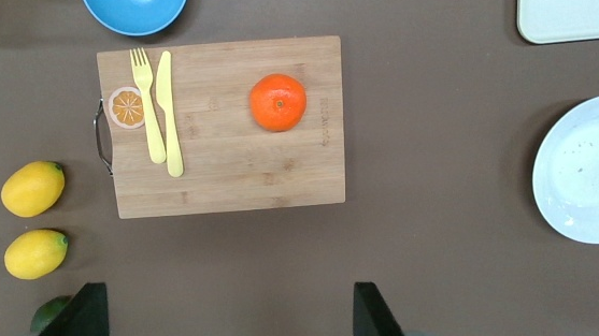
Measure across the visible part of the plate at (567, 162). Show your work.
True span ~ 18.2 cm
Edge pixels: (565, 115), (565, 235)
Span in the image = 235 - 115 = 120 px
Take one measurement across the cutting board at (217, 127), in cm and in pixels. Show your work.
True span ~ 32.2 cm
Edge pixels: (111, 134), (342, 120)
Span in the image = sqrt((342 - 111)**2 + (134 - 120)**2) = 231 px
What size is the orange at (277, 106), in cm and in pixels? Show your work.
True span ~ 7.4 cm
Edge pixels: (277, 73), (277, 131)
Span in the image = 131 - 73 = 58 px
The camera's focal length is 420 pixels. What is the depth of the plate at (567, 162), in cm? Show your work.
Distance from the camera = focal length * true span / span in the image = 420 * 18.2 / 120 = 63.7 cm
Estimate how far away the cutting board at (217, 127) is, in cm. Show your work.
Distance from the camera = focal length * true span / span in the image = 420 * 32.2 / 231 = 58.5 cm
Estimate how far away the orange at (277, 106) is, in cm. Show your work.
Distance from the camera = focal length * true span / span in the image = 420 * 7.4 / 58 = 53.6 cm
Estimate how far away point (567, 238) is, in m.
0.641
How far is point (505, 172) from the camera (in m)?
0.619
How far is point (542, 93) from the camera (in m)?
0.600
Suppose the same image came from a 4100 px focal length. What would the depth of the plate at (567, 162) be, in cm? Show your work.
Distance from the camera = focal length * true span / span in the image = 4100 * 18.2 / 120 = 621.8 cm
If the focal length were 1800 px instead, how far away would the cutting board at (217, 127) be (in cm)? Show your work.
Distance from the camera = focal length * true span / span in the image = 1800 * 32.2 / 231 = 250.9 cm
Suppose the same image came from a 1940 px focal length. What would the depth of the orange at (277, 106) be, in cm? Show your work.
Distance from the camera = focal length * true span / span in the image = 1940 * 7.4 / 58 = 247.5 cm
